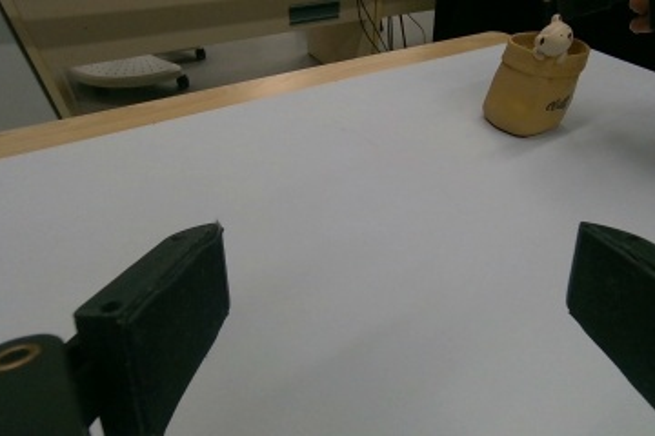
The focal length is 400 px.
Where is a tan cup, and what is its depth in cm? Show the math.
Pixel: (528, 97)
Edge pixels: (499, 69), (571, 97)
Size in pixels = sqrt((571 - 499)**2 + (97 - 69)**2) = 77 px
Physical size ~ 7.3 cm
Distance from the camera = focal length * physical size / size in pixels = 400 * 7.3 / 77 = 37.9 cm
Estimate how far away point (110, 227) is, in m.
0.271
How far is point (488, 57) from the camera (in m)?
0.540
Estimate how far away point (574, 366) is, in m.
0.207
